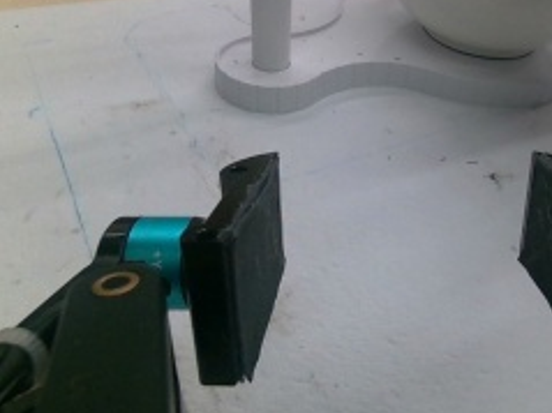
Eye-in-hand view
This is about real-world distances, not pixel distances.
What's the length of the vector from pixel (75, 98) to pixel (144, 61)? Round it. Use a full sentence. Pixel (75, 98) and pixel (144, 61) sit about 5 cm from each other.
Determine whether pixel (144, 61) is positioned farther from the camera than pixel (486, 171). (Y/N) Y
I want to know how far pixel (292, 160) is from the camera. Round it. Use a full sentence. The distance from the camera to pixel (292, 160) is 23 cm.
Please report the distance between the lens and pixel (435, 19). Round it. Use a full sentence. From the lens, pixel (435, 19) is about 26 cm away.
